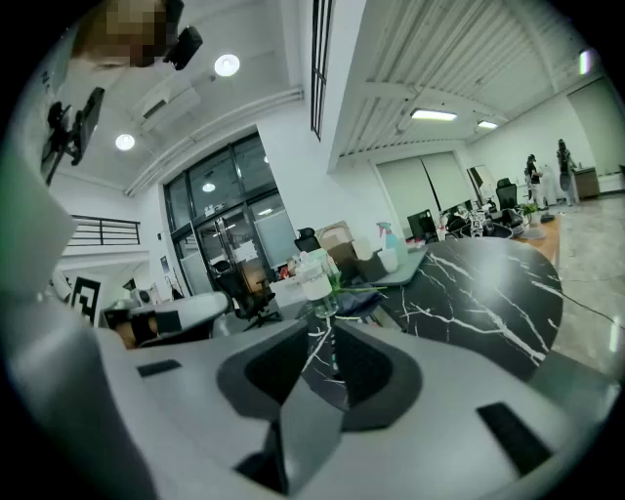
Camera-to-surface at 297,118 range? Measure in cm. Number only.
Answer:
283
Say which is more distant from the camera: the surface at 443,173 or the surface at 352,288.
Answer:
surface at 443,173
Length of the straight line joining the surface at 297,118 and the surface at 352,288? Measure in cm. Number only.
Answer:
404
